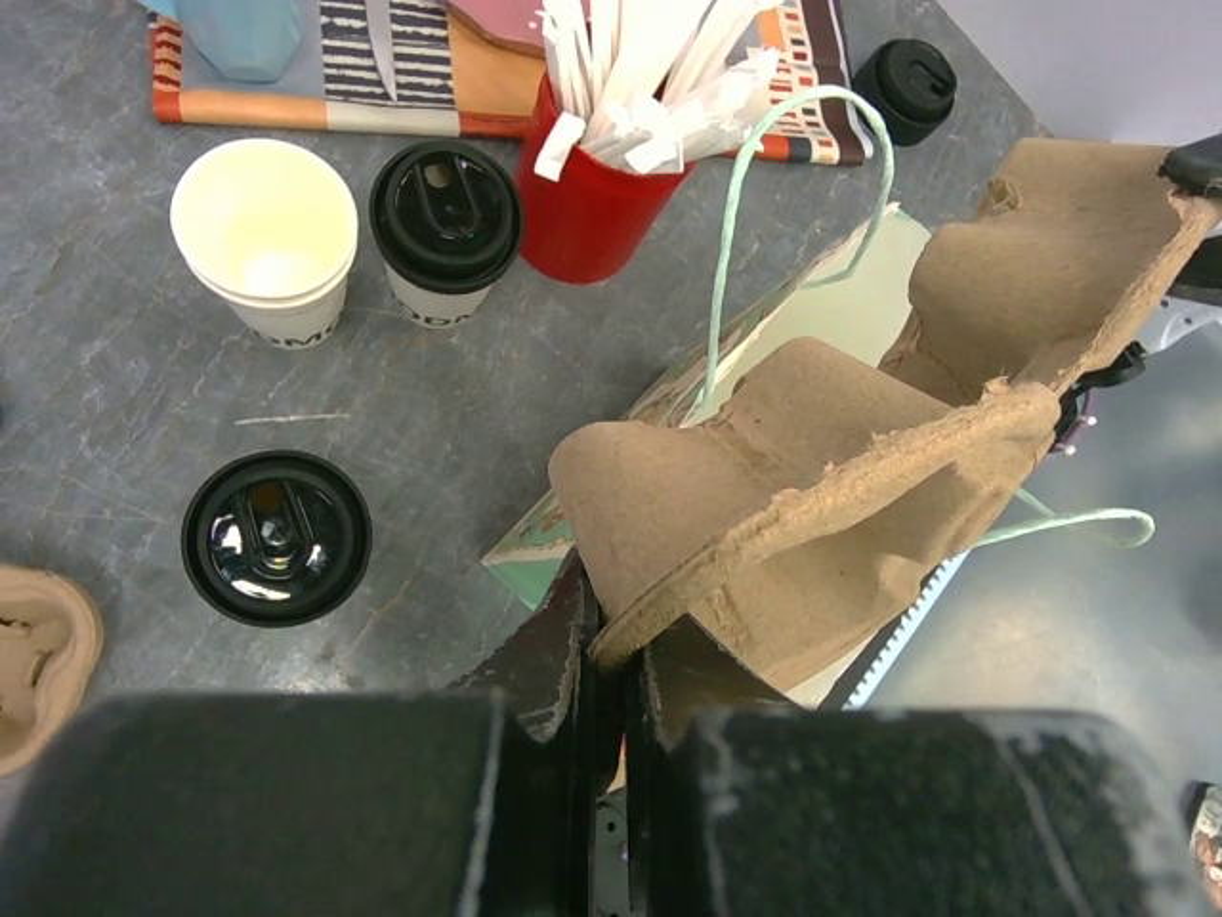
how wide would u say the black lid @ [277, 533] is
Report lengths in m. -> 0.088
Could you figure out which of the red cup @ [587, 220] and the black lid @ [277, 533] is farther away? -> red cup
